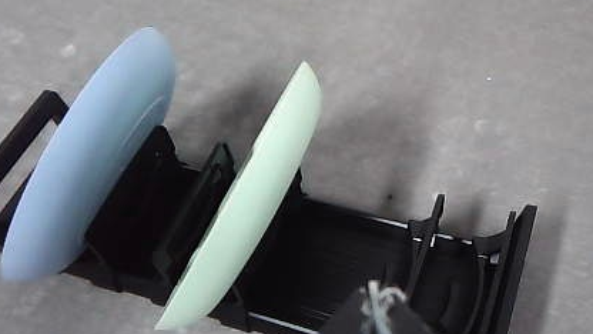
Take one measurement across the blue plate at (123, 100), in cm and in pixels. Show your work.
Physical size ≈ 17.8 cm
Edges: (15, 278), (162, 37)
Size in the image = √((162 - 15)² + (278 - 37)²) = 282 px
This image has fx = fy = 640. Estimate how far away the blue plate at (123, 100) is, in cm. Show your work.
Depth = focal length × physical size / size in the image = 640 × 17.8 / 282 = 40.4 cm
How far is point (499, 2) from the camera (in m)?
0.645
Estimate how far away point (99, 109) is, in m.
0.367
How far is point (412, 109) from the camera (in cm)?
57.9
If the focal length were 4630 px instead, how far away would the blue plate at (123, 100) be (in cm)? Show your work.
Depth = focal length × physical size / size in the image = 4630 × 17.8 / 282 = 292.2 cm
